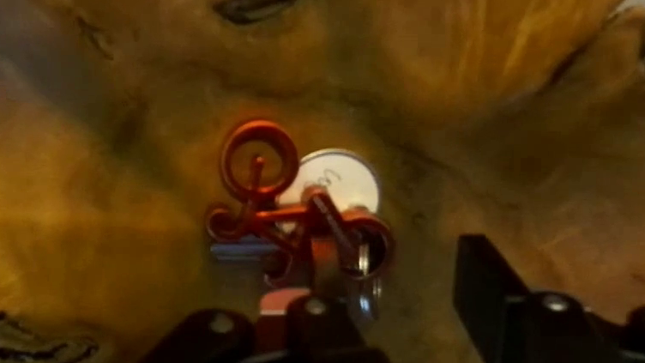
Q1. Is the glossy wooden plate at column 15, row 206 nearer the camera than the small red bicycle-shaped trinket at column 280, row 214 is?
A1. yes

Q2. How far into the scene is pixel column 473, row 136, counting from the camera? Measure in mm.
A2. 179

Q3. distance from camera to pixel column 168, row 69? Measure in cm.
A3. 15.1

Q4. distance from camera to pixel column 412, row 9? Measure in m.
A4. 0.159

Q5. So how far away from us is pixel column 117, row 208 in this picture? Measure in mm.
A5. 158

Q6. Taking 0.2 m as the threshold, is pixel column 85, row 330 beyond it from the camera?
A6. no

